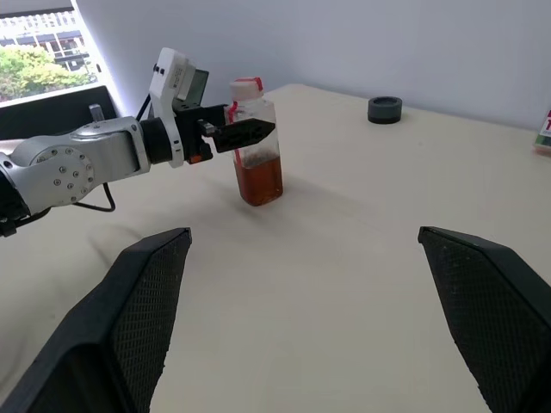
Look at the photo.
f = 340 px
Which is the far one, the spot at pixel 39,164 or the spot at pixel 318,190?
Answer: The spot at pixel 318,190.
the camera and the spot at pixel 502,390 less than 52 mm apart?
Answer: No.
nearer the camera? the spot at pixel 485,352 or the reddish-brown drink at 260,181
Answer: The spot at pixel 485,352.
